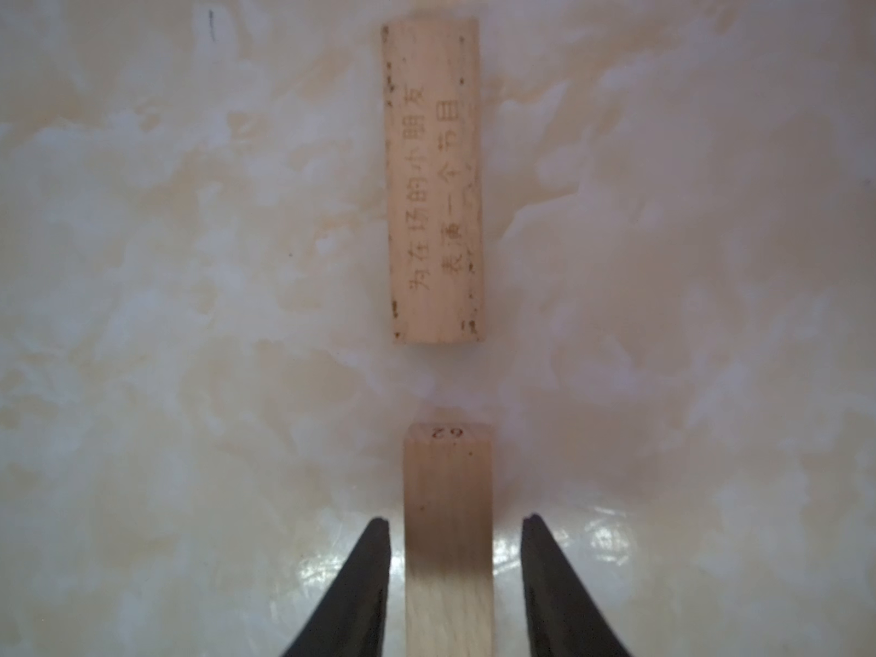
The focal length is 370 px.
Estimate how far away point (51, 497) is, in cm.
12.1
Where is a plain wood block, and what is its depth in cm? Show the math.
Position in the image: (448, 473)
Endpoints: (404, 539), (492, 539)
Size in the image = 492 - 404 = 88 px
Physical size ~ 2.3 cm
Depth = focal length * physical size / size in the image = 370 * 2.3 / 88 = 9.7 cm
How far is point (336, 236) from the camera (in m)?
0.11
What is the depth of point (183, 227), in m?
0.11
